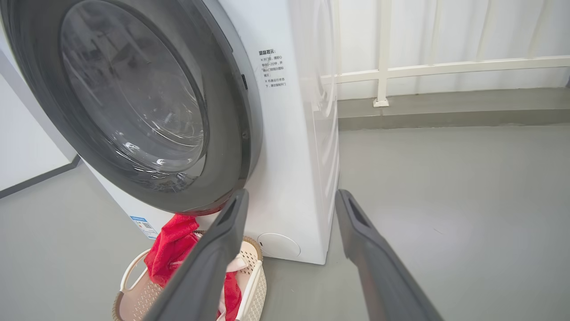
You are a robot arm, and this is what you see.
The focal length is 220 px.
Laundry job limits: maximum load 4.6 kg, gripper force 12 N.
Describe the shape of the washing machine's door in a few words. Round
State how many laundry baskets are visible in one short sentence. There is one laundry basket.
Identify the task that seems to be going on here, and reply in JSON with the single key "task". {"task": "doing laundry with a washing machine"}
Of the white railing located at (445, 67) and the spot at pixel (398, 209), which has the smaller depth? the spot at pixel (398, 209)
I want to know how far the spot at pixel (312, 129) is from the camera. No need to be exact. approximately 15in
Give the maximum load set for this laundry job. 4.6 kg
